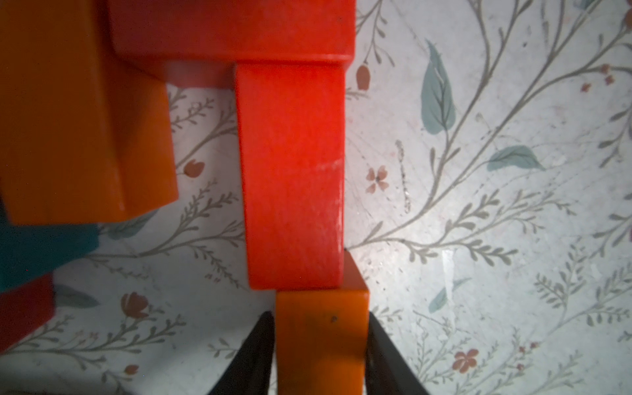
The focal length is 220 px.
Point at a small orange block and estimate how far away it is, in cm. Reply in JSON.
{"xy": [321, 342], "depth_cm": 7.0}
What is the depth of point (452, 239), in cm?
10.1
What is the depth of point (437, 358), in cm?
11.2
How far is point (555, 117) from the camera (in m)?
0.095
